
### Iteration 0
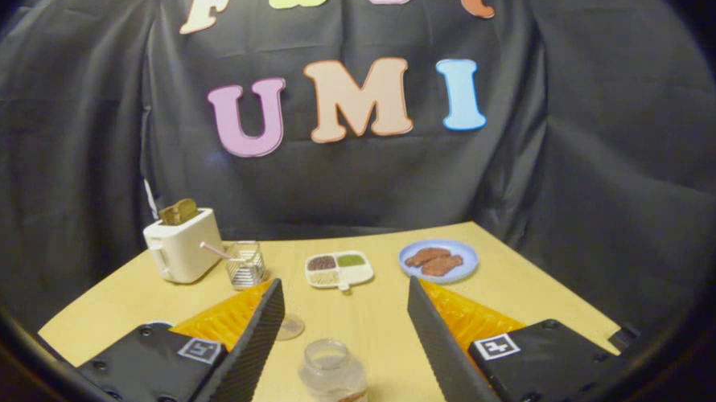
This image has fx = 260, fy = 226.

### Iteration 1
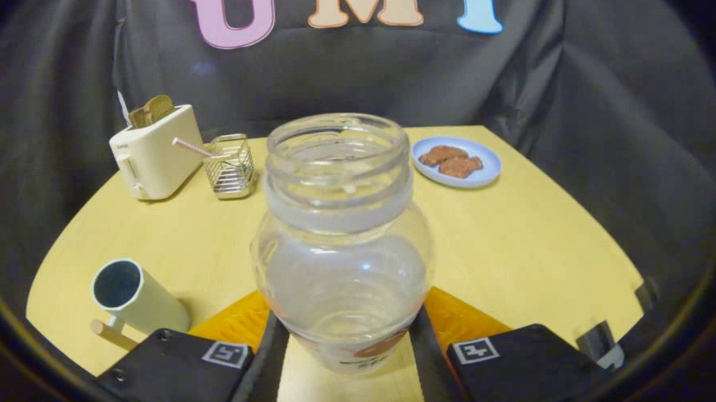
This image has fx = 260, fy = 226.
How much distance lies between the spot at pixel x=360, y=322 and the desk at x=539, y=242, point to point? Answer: About 383 millimetres
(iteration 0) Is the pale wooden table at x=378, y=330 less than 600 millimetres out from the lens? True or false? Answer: True
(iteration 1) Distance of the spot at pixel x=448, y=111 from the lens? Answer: About 777 millimetres
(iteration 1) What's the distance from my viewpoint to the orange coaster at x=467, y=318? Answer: About 100 millimetres
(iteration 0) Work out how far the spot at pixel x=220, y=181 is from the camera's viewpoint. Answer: About 906 millimetres
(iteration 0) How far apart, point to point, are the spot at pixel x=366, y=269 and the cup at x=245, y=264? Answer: About 274 millimetres
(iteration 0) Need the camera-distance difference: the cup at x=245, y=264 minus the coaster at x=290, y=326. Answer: About 115 millimetres
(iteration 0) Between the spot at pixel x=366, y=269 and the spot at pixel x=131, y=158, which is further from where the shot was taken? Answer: The spot at pixel x=131, y=158
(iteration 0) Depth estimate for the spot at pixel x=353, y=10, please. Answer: About 700 millimetres
